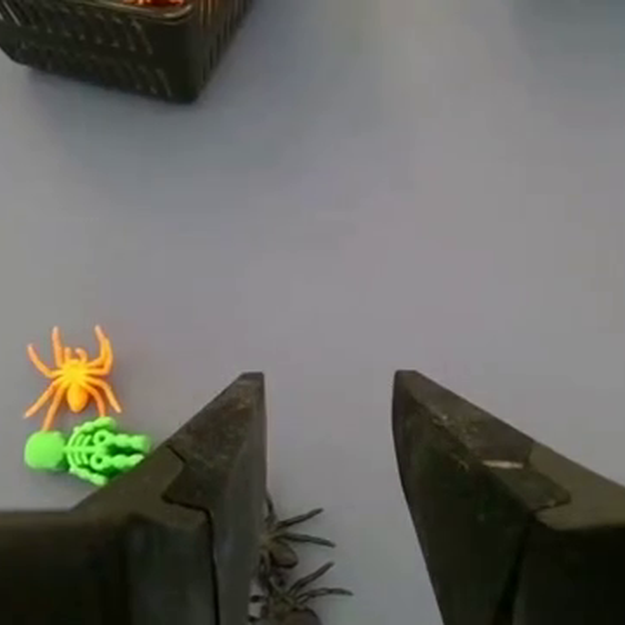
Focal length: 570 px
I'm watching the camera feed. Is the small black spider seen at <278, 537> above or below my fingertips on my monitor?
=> below
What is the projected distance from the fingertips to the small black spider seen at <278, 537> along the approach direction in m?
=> 0.03
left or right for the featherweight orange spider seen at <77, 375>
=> left
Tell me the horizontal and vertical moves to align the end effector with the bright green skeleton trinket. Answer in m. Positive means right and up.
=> -0.06, -0.04
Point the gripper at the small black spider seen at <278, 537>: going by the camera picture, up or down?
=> down
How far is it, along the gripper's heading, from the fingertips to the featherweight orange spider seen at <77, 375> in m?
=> 0.06
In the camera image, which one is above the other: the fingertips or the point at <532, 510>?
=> the fingertips
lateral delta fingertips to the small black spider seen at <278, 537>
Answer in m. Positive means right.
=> -0.01
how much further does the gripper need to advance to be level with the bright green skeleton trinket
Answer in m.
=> 0.04
